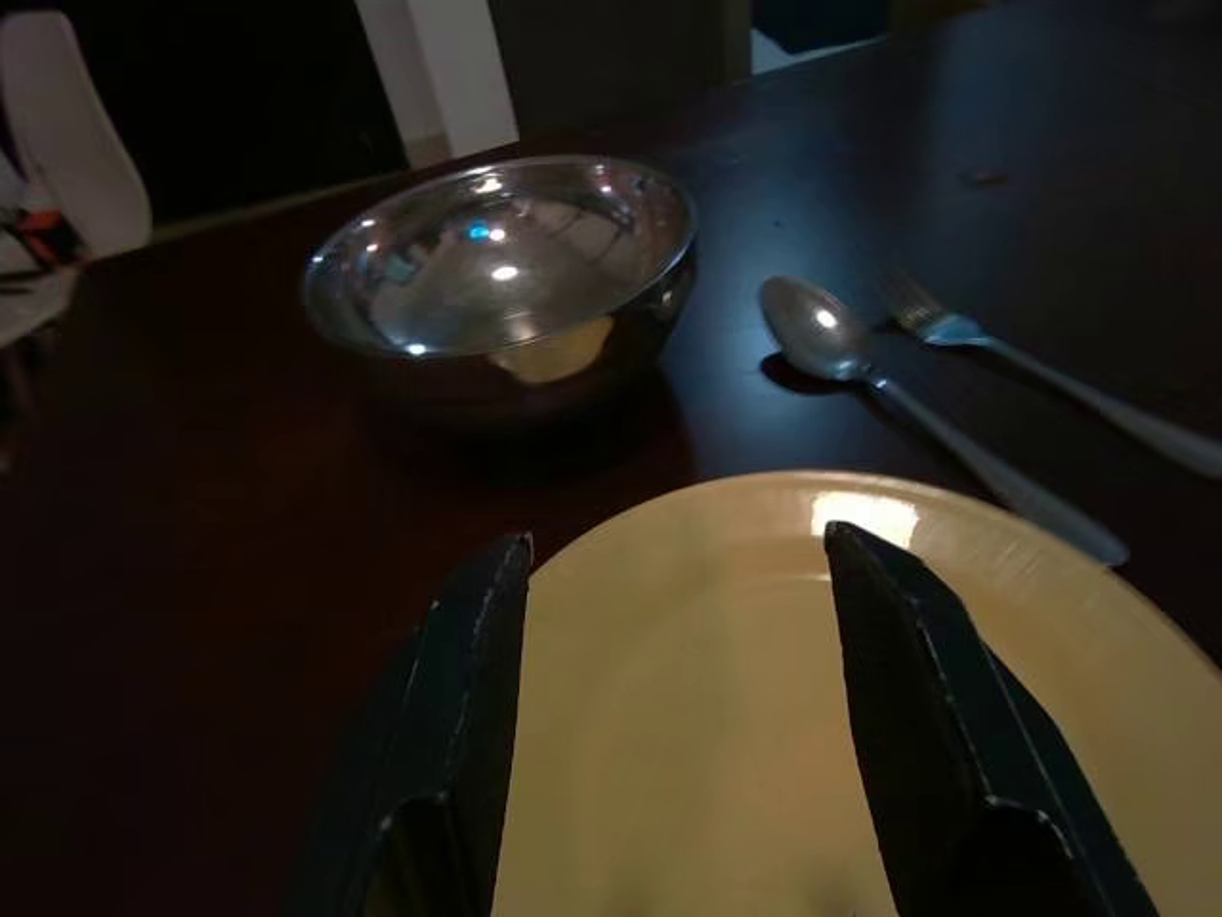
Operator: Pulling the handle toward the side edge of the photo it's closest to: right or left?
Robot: Right.
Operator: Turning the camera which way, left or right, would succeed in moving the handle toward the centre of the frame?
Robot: Right.
